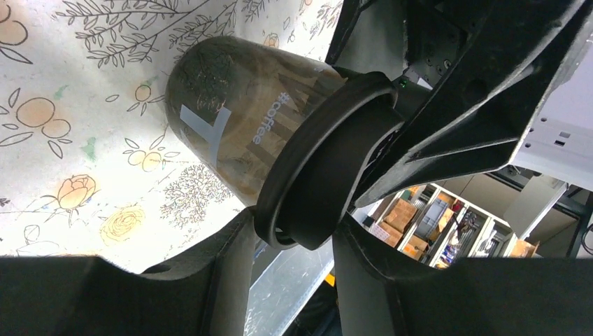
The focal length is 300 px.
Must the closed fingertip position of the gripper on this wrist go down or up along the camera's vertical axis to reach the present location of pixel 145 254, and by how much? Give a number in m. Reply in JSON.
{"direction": "down", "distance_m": 0.039}

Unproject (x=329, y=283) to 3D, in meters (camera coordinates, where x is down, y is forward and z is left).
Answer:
(0.411, 1.098, -0.116)

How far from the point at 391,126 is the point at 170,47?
0.113 m

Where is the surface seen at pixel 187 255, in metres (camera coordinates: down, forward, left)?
(0.024, 0.085, 0.032)

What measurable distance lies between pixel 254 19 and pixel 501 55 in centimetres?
13.6

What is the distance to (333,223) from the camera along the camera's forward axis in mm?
108

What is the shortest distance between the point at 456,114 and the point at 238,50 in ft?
0.330

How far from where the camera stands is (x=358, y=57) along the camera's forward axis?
16.3 centimetres

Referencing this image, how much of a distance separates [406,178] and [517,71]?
0.073 metres

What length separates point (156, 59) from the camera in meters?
0.144

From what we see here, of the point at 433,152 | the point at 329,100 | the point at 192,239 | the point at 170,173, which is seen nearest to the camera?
the point at 329,100

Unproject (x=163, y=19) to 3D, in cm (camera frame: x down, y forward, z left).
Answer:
(-7.0, 13.7, 6.2)

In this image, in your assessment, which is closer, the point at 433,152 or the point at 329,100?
the point at 329,100

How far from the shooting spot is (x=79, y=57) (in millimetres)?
119

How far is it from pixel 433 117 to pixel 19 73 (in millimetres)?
153

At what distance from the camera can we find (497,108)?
128mm

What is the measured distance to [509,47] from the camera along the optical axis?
9.1cm

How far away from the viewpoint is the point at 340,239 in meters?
0.109

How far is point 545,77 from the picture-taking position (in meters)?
0.101

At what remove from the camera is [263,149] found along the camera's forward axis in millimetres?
114

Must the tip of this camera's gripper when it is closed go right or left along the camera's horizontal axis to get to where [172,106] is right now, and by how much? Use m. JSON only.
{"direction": "left", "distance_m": 0.062}

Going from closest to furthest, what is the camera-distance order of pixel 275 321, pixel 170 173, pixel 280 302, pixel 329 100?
pixel 329 100 < pixel 170 173 < pixel 280 302 < pixel 275 321

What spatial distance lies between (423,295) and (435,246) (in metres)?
3.861

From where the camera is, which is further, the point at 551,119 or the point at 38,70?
the point at 551,119

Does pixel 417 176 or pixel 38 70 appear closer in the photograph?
pixel 38 70

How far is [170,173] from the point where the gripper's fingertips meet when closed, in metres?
0.088

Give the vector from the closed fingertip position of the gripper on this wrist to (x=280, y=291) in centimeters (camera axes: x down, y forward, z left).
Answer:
(19.3, 37.8, 2.8)
